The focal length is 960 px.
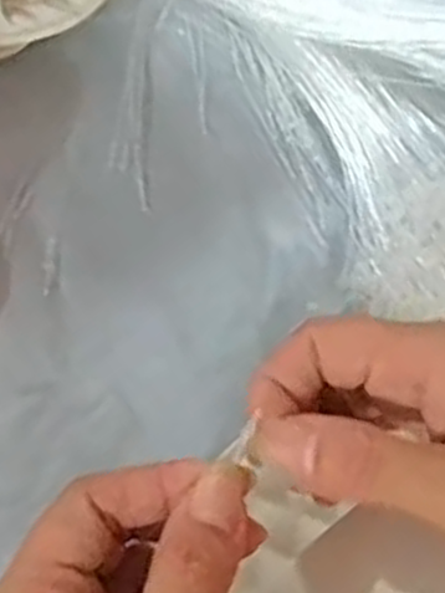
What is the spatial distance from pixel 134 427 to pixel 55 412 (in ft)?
0.099

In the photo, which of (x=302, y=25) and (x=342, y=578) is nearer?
(x=342, y=578)

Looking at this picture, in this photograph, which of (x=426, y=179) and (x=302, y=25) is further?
(x=302, y=25)

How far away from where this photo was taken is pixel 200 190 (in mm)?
398

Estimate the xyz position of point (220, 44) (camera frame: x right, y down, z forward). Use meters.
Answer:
(-0.001, -0.115, 0.433)

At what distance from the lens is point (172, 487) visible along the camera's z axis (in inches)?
9.88

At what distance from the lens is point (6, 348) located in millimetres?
367

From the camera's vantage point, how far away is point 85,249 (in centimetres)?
38.5

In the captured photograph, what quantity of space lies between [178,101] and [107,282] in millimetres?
94

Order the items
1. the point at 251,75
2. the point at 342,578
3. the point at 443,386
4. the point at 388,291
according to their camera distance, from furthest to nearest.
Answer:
the point at 251,75 → the point at 388,291 → the point at 342,578 → the point at 443,386

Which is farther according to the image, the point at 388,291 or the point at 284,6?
the point at 284,6

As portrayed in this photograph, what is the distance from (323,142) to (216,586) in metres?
0.220

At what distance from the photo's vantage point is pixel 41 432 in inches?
13.77

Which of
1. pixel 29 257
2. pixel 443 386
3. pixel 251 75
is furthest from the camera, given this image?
pixel 251 75

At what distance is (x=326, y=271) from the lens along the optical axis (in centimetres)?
38.1

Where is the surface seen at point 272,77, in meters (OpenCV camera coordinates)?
(0.022, -0.097, 0.419)

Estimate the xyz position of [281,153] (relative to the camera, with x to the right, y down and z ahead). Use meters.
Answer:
(0.025, -0.061, 0.404)

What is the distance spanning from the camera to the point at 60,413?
0.353 metres

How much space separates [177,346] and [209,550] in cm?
14.0

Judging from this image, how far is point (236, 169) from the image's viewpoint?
40.2 cm

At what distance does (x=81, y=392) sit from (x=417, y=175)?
0.150m

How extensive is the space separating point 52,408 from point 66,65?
0.160 meters

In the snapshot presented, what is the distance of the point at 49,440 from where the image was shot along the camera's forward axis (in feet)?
1.141
